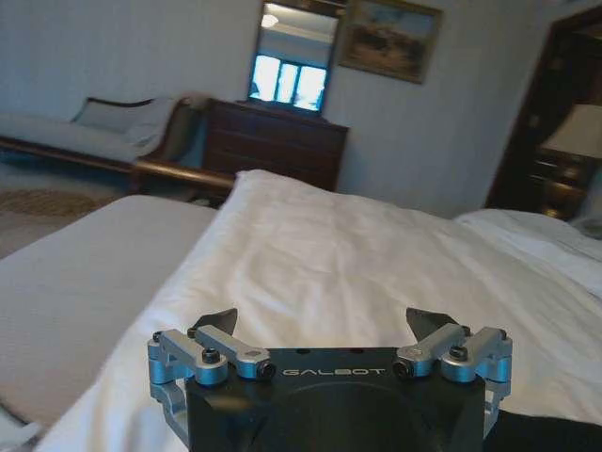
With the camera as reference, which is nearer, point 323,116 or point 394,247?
point 394,247

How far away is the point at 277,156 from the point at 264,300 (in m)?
2.549

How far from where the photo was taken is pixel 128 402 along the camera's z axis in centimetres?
36.0

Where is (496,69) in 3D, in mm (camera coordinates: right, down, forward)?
(1730, -1452, 3314)

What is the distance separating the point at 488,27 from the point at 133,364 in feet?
12.614

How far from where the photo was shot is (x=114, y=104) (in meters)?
3.274

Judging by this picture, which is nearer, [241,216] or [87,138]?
[241,216]

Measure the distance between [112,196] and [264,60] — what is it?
67.30 inches

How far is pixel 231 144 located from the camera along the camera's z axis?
300.9 centimetres

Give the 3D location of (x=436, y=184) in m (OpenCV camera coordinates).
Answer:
(1.302, -0.457, 3.622)

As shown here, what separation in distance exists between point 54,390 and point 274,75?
3170 millimetres

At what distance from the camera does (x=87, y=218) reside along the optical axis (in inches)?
47.81

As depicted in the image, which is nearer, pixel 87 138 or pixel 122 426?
pixel 122 426

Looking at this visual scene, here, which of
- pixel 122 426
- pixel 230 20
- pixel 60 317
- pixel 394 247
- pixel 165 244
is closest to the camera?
pixel 122 426

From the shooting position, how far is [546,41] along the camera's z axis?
319.4cm

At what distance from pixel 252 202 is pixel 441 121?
284.7 cm

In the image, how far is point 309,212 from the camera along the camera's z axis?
1167 millimetres

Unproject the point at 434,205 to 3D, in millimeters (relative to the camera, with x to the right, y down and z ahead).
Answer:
(1296, -250, 3684)

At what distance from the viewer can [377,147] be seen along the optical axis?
3.507 m

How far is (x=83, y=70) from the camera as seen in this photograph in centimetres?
325.2

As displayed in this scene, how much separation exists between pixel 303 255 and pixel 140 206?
880 millimetres

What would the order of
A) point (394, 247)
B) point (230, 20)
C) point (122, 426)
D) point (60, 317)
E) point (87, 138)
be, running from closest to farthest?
point (122, 426) < point (60, 317) < point (394, 247) < point (87, 138) < point (230, 20)

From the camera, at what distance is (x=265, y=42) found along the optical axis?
3.192 m
